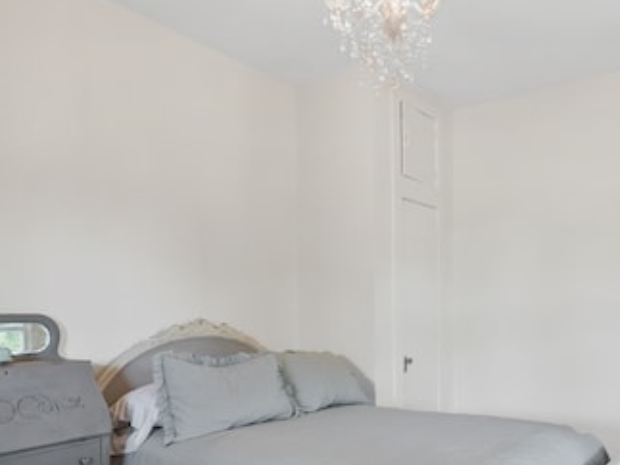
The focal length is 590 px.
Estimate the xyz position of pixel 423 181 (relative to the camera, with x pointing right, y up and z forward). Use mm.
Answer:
(794, 342, 4114)

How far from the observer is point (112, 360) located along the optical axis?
9.46 ft

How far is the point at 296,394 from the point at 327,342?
0.85 metres

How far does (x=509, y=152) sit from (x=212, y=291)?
7.48 ft

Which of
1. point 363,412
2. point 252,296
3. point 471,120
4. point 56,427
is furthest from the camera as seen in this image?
point 471,120

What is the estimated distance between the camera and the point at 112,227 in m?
3.00

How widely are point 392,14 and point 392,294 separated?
2001 millimetres

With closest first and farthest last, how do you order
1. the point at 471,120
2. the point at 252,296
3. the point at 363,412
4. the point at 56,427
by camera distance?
the point at 56,427
the point at 363,412
the point at 252,296
the point at 471,120

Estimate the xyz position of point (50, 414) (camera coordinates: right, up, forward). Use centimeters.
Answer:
(-95, -68, 221)

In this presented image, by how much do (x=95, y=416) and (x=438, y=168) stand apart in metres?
2.91

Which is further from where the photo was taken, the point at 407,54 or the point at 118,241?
the point at 118,241

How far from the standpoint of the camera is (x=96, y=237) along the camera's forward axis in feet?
9.60

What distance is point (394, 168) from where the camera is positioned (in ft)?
12.6

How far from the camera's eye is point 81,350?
9.14ft

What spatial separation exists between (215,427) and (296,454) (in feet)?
1.69

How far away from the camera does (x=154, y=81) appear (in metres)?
3.28

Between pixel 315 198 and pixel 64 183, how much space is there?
1639 mm

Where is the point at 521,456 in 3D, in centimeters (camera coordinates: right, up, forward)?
(74, -78, 197)

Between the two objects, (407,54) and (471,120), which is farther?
(471,120)

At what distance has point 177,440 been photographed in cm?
237

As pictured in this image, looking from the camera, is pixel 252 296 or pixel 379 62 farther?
pixel 252 296

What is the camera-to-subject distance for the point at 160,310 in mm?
3163

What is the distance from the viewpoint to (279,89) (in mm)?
4045
